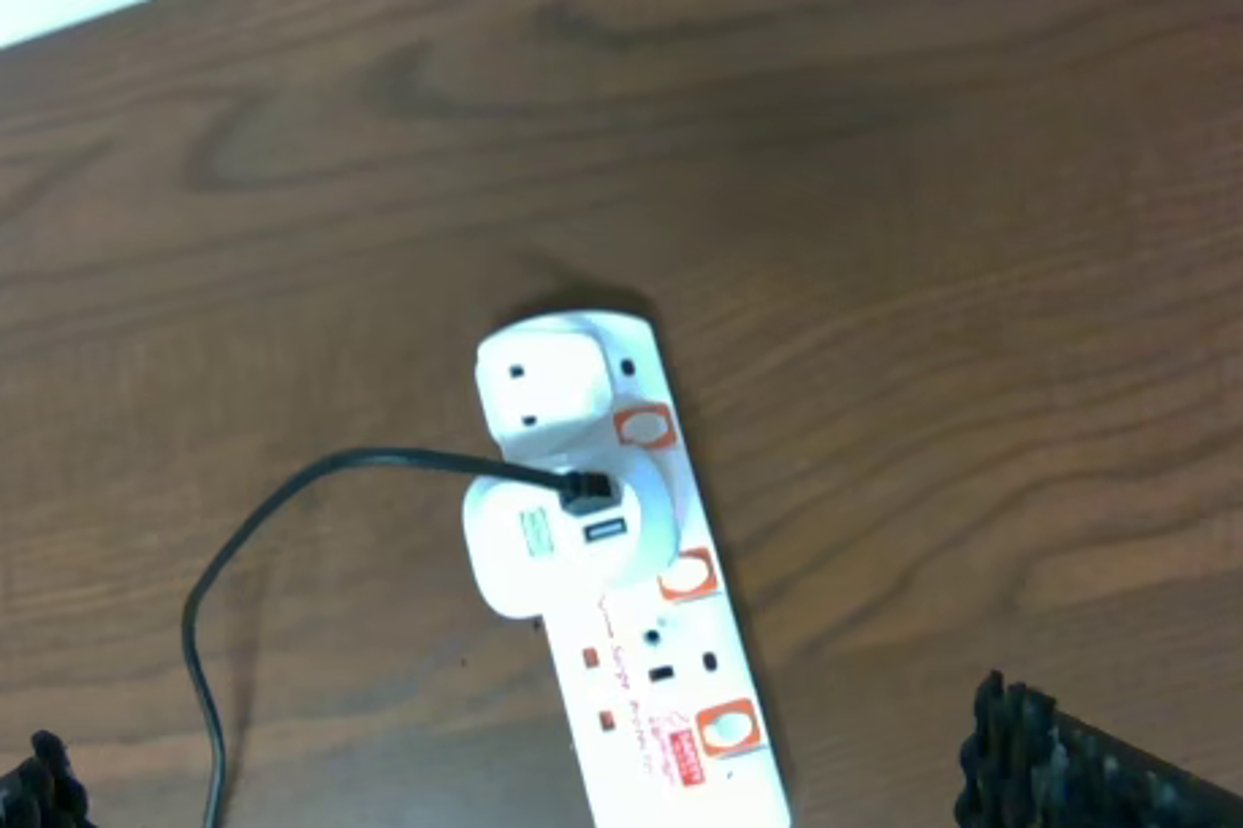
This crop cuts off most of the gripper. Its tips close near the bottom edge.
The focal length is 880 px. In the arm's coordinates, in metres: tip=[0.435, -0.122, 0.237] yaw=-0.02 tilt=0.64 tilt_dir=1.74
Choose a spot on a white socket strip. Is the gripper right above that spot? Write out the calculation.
White socket strip: at (617, 576)
Going straight down, the gripper lands at: (587, 702)
Error right in the picture ≈ 0.011 m
Error up in the picture ≈ 0.041 m
Picture right, in the arm's axes = (cos(yaw), sin(yaw)) = (cos(-0.02), sin(-0.02)) = (1.000, -0.020)
Picture up, in the arm's axes = (-sin(yaw), cos(yaw)) = (0.020, 1.000)
Move = error right · picture right + error up · picture up = 0.011 · (1.000, -0.020) + 0.041 · (0.020, 1.000) = (0.012, 0.041) m
Goal = tip + move = (0.435, -0.122) + (0.012, 0.041) = (0.447, -0.081) m
Distance to move = √(0.012² + 0.041²) = 0.043 m
Lined up (within 0.02 m)? 0.043 ≥ 0.02, so no
